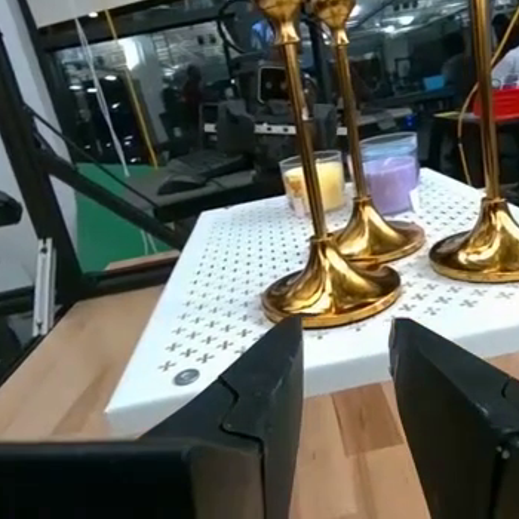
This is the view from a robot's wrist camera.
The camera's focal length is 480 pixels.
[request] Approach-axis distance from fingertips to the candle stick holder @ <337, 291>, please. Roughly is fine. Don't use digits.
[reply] ten centimetres
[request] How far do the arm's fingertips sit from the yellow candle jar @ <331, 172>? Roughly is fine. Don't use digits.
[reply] twenty-nine centimetres
